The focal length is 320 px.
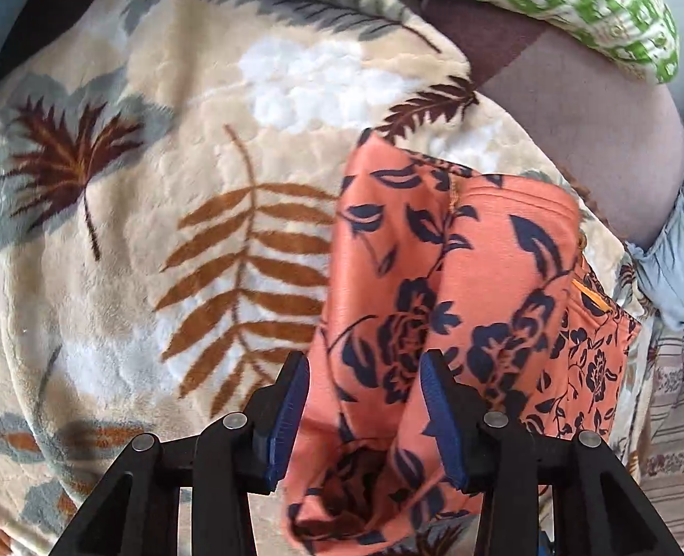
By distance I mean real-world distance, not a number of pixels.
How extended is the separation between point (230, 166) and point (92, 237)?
0.10 meters

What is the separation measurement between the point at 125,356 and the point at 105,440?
0.06 metres

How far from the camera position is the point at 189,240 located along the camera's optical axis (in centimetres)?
17.4

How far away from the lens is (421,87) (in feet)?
0.75

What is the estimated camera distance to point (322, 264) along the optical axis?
0.669 ft

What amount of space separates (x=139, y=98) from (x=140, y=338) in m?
0.15

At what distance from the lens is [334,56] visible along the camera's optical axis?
0.21 m

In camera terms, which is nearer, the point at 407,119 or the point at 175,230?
the point at 175,230

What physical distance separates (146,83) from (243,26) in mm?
85

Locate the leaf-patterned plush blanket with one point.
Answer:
(149,230)

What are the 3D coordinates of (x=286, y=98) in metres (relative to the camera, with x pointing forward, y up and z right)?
(0.202, 0.125, -0.040)

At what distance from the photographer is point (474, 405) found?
87mm

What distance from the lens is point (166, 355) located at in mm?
162

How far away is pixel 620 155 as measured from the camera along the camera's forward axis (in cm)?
31.4

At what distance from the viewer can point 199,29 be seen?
0.548 feet

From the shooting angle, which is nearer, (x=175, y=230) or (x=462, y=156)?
(x=175, y=230)

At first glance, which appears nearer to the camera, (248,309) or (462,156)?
(248,309)

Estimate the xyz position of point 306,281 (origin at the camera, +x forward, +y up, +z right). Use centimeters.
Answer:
(19.8, -0.2, -2.1)
